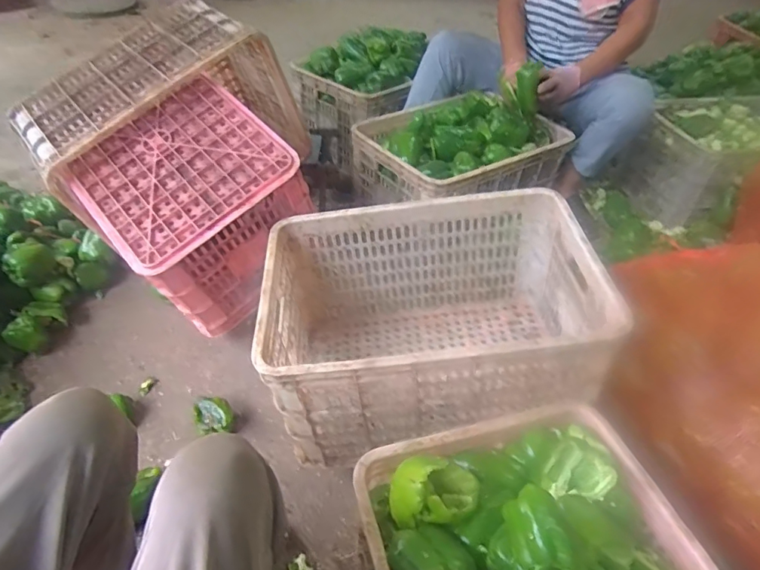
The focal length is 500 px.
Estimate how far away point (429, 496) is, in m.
0.543
